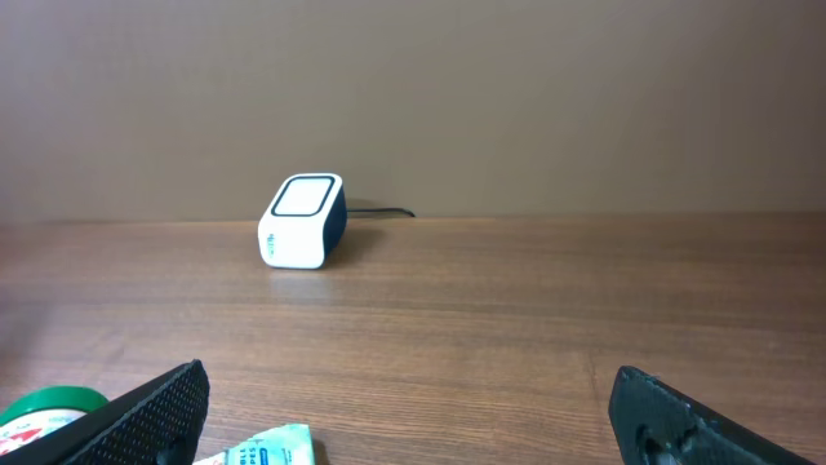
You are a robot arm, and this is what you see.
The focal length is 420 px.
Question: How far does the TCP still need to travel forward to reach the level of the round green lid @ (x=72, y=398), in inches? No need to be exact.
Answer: ~5 in

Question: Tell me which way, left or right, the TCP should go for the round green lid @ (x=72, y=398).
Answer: left

